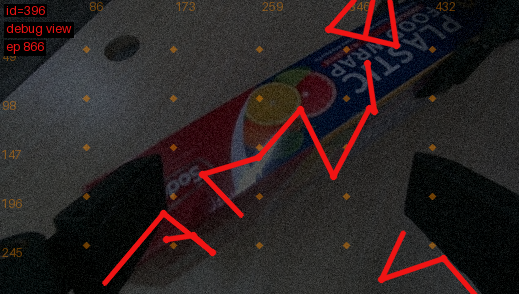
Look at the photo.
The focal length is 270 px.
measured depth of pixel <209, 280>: 231 mm
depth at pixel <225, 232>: 151 mm
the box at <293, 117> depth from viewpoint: 139 mm
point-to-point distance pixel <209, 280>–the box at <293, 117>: 171 mm
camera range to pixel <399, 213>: 245 mm
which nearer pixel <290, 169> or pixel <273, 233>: pixel <290, 169>
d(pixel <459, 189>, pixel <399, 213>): 195 mm
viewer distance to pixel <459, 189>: 72 mm
